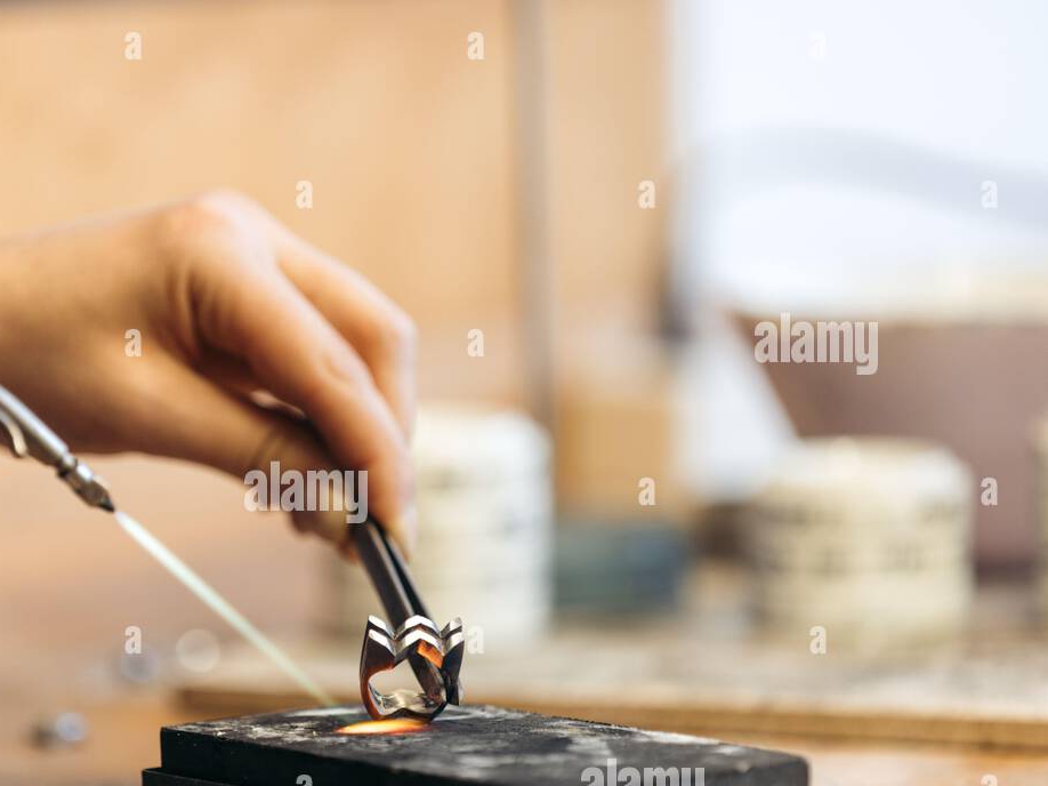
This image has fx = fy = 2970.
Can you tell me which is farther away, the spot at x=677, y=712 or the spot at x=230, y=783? The spot at x=677, y=712
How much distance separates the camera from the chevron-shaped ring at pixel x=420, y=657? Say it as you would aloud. Twenty-five inches
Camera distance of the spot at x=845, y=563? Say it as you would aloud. Thirty-four inches
